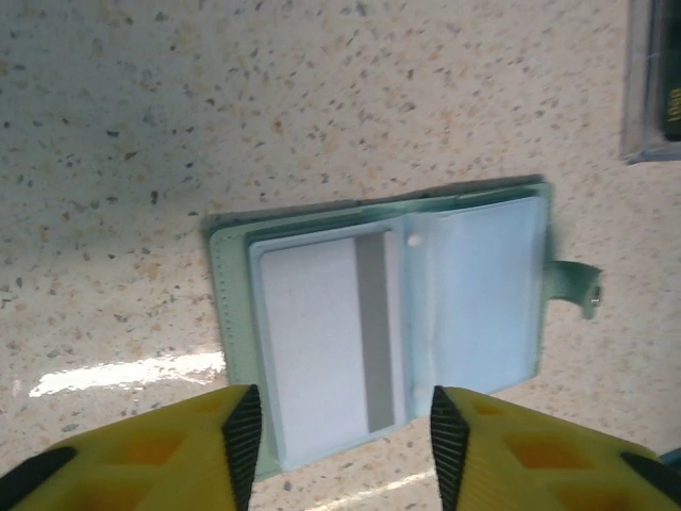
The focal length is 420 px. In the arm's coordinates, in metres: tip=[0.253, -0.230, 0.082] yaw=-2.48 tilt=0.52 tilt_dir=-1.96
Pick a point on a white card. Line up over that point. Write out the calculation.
White card: at (309, 330)
Going straight down, the gripper lands at: (270, 317)
Gap right in the image ≈ 0.014 m
Gap up in the image ≈ -0.007 m
Image right, in the arm's axes = (cos(yaw), sin(yaw)) = (cos(-2.48), sin(-2.48)) = (-0.789, -0.614)
Image up, in the arm's axes = (-sin(yaw), cos(yaw)) = (0.614, -0.789)
Move = gap right × image right + gap up × image up = 0.014 × (-0.789, -0.614) + (-0.007) × (0.614, -0.789) = (-0.015, -0.003) m
Target = tip + move = (0.253, -0.230) + (-0.015, -0.003) = (0.238, -0.233) m
Length of the move = √((-0.015)² + (-0.003)²) = 0.015 m
Lined up to begin with (within 0.02 m)? 0.015 < 0.02, so yes
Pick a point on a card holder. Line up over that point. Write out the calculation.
Card holder: at (479, 287)
Going straight down, the gripper lands at: (270, 317)
Gap right in the image ≈ 0.093 m
Gap up in the image ≈ 0.000 m
Image right, in the arm's axes = (cos(yaw), sin(yaw)) = (cos(-2.48), sin(-2.48)) = (-0.789, -0.614)
Image up, in the arm's axes = (-sin(yaw), cos(yaw)) = (0.614, -0.789)
Move = gap right × image right + gap up × image up = 0.093 × (-0.789, -0.614) + 0.000 × (0.614, -0.789) = (-0.073, -0.057) m
Target = tip + move = (0.253, -0.230) + (-0.073, -0.057) = (0.180, -0.287) m
Length of the move = √((-0.073)² + (-0.057)²) = 0.093 m
Lined up to begin with (within 0.02 m)? 0.093 ≥ 0.02, so no
